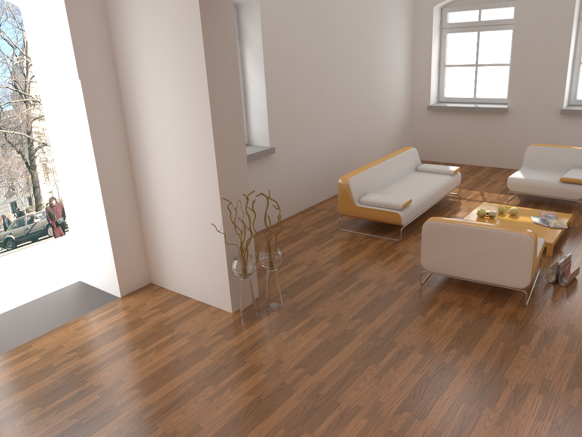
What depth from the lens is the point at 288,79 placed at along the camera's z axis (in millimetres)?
6219

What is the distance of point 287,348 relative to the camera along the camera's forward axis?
3.81 m

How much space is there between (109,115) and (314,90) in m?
3.08

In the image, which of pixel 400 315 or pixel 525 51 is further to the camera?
pixel 525 51

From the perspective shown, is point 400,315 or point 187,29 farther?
point 400,315

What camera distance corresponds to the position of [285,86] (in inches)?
244

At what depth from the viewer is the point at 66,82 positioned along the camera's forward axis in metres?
4.25

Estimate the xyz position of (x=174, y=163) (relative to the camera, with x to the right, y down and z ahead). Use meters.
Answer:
(-0.98, -0.46, 4.24)

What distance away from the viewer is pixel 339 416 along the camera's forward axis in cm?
310

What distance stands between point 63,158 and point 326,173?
366cm

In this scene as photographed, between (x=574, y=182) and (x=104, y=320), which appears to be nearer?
(x=104, y=320)

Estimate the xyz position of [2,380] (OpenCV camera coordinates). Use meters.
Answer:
(-2.08, 1.17, 3.64)

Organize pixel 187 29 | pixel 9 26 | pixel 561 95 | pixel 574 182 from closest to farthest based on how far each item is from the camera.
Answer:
pixel 187 29
pixel 9 26
pixel 574 182
pixel 561 95

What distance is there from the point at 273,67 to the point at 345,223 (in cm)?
208

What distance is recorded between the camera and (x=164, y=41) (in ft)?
12.7

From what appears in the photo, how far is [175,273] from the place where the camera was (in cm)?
471

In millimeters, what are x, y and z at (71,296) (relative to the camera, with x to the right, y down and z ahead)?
(-2244, 798, 5148)

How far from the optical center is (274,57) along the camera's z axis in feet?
19.5

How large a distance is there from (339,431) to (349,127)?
17.3 ft

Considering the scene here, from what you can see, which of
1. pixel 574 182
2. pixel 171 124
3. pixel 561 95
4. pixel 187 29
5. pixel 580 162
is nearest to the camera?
pixel 187 29

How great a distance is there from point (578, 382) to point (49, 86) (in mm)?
4715

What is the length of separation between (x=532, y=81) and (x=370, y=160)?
274cm

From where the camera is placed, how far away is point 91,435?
3062mm
